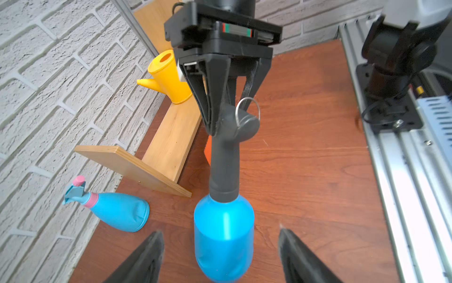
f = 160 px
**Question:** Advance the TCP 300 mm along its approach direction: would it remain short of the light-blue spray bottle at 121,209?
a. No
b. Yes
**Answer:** a. No

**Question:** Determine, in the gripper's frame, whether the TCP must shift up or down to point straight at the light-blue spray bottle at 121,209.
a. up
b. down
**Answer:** b. down

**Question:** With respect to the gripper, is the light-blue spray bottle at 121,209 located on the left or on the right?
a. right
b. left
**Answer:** b. left

